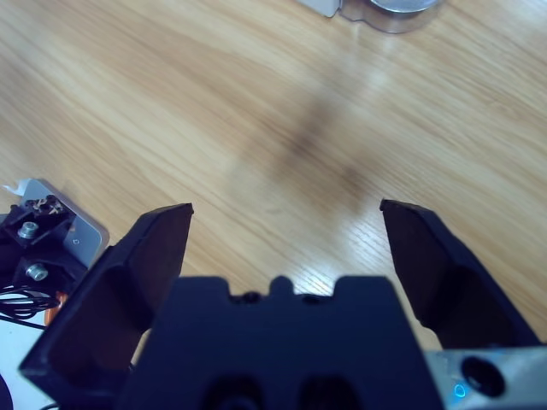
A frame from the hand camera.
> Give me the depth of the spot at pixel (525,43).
It's roughly 17.4 cm from the lens.
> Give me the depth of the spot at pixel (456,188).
It's roughly 19.4 cm from the lens.
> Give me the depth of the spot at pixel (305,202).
It's roughly 21.7 cm from the lens.
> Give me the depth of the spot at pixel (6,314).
It's roughly 22.2 cm from the lens.
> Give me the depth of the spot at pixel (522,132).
It's roughly 18.1 cm from the lens.
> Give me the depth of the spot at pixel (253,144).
It's roughly 22.0 cm from the lens.
